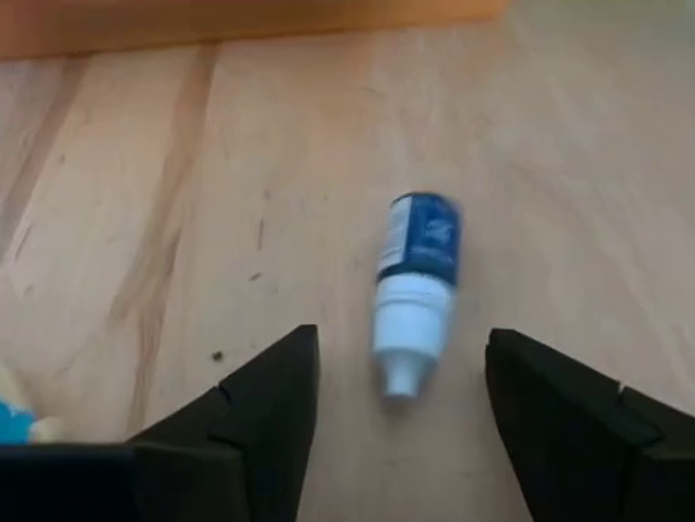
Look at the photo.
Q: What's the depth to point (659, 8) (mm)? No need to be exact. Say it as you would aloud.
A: one hundred ninety-three millimetres
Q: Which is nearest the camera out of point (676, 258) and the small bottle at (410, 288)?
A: the small bottle at (410, 288)
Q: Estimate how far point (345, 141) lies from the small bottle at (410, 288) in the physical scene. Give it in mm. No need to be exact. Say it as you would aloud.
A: sixty-six millimetres
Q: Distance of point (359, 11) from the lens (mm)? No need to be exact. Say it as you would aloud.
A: one hundred seventy-seven millimetres
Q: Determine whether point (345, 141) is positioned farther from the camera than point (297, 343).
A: yes
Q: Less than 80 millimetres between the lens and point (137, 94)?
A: no
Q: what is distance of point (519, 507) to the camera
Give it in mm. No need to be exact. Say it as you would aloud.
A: ninety-four millimetres
